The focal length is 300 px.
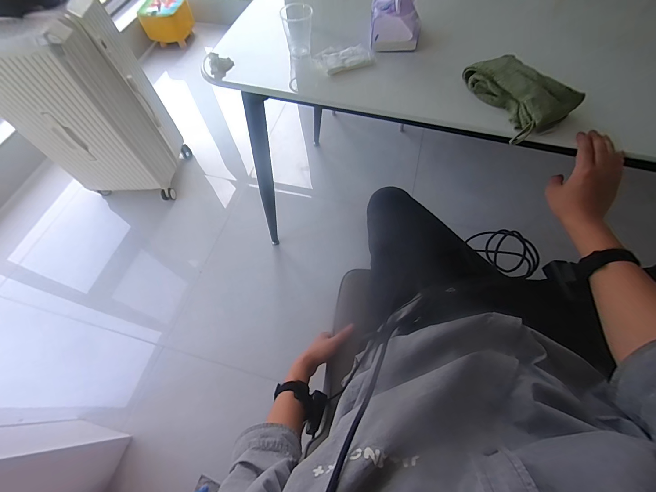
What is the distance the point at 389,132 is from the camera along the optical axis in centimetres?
156.6

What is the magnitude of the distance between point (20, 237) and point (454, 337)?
7.782ft

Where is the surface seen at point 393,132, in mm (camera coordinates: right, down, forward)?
(345, -600, 1560)

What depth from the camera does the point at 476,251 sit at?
666 millimetres

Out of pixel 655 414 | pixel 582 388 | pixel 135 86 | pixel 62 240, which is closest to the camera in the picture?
pixel 655 414

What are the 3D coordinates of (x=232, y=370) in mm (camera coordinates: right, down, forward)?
(-368, 477, 1132)

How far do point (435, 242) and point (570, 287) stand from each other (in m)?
0.272

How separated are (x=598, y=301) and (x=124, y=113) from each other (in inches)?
56.60

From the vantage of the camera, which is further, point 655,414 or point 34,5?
point 34,5

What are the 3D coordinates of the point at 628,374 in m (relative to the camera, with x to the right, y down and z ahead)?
(0.330, 0.140, 0.324)

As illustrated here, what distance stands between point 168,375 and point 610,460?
4.085 feet

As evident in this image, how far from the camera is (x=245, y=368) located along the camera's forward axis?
44.61 inches

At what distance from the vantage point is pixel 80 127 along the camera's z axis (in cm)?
107.4

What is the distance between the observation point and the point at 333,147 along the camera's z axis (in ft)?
5.219

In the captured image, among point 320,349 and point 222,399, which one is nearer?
point 320,349

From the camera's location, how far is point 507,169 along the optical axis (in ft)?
4.646

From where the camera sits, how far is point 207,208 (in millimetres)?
1585

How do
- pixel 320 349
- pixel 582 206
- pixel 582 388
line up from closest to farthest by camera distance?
pixel 582 388 → pixel 582 206 → pixel 320 349

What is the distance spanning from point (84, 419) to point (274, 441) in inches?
40.17

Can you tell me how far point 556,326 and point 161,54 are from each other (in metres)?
2.769

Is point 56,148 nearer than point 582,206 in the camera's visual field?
No

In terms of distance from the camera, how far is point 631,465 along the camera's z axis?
0.200 metres

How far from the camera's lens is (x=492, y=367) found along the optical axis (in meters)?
0.338
